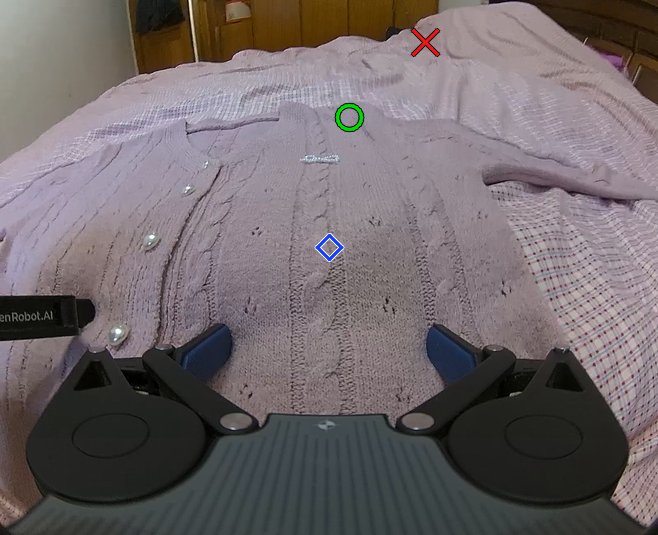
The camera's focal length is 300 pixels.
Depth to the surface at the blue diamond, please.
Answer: 0.173 meters
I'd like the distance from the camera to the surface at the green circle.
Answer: 0.347 meters
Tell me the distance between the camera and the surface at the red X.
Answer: 1.043 meters
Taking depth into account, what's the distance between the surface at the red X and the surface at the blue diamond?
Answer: 1.331 meters
